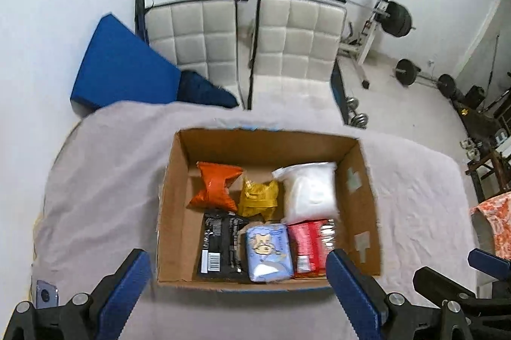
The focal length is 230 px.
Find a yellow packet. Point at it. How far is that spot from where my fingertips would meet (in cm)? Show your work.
Where the fingertips would meet: pixel (235, 243), depth ≈ 13.1 cm
Yellow packet: pixel (258, 198), depth ≈ 39.0 cm
Forward = object depth - fingertip depth = 39.0 - 13.1 = 25.9 cm
Right of the fingertips ≈ 3.8 cm
Down from the fingertips ≈ -0.9 cm
Straight-line distance = √(forward² + right² + down²) = √(25.9² + 3.8² + (-0.9)²) = 26.2 cm
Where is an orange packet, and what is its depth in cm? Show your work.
Position in the image: (215, 187)
Opposite edges: (212, 208), (219, 164)
Size in the image = √((219 - 212)² + (208 - 164)²) = 45 px
Real size ≈ 8.1 cm
Distance = focal length · real size / size in the image = 230 · 8.1 / 45 = 41.4 cm
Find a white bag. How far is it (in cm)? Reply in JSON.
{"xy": [311, 191], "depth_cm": 38.5}
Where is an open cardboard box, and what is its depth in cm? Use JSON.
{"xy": [175, 200], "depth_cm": 38.0}
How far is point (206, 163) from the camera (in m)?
0.428
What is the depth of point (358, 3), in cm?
120.0
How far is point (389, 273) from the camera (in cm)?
37.5
